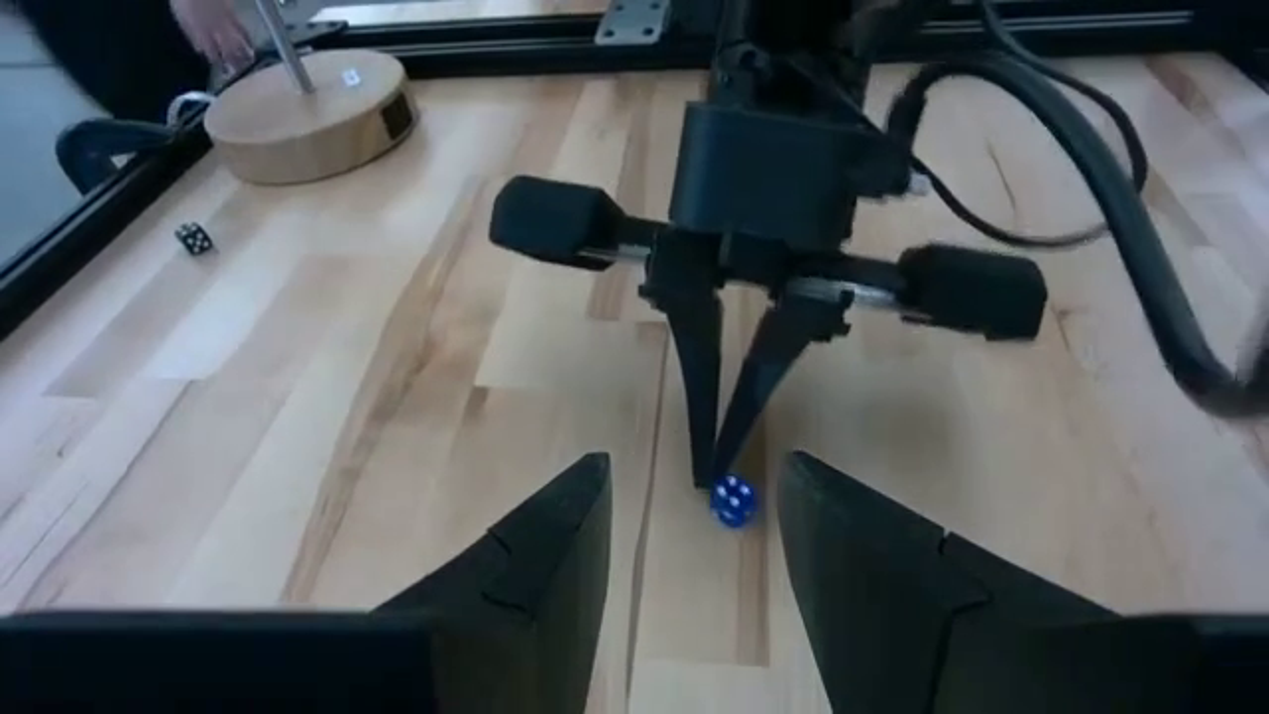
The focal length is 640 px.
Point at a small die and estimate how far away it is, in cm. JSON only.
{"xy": [734, 496], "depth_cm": 23.6}
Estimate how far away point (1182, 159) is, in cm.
36.3
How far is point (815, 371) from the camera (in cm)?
28.2
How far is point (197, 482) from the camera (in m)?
0.270
